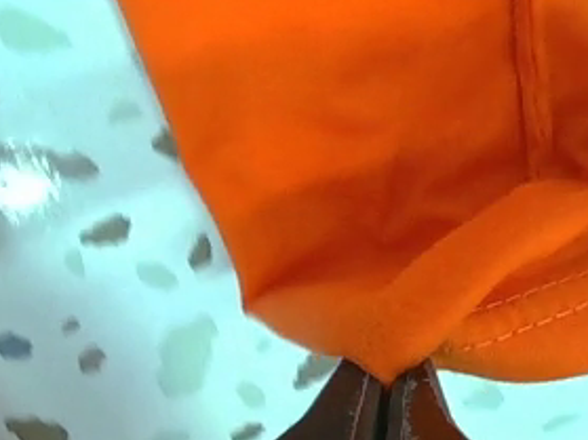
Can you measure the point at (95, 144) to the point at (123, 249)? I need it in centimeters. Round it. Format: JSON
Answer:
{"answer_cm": 3}
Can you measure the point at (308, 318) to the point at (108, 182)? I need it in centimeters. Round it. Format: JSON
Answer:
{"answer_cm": 6}
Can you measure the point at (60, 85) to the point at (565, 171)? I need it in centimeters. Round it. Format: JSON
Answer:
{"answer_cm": 14}
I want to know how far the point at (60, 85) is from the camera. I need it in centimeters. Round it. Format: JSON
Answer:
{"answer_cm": 21}
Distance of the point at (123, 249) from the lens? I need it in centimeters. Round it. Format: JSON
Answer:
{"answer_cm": 23}
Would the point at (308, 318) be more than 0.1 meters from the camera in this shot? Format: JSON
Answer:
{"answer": true}
